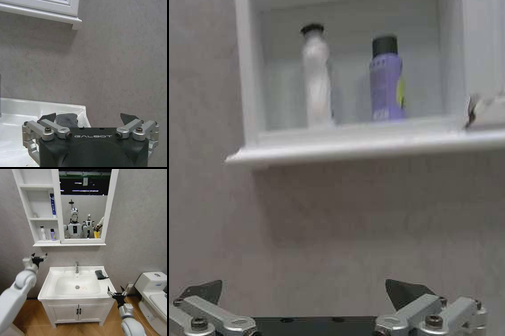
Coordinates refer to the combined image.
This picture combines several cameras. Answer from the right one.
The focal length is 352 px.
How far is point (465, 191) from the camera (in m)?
0.522
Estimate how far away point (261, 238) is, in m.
0.572
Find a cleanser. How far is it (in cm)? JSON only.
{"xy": [318, 75], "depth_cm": 47.6}
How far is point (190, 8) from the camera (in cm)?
56.8
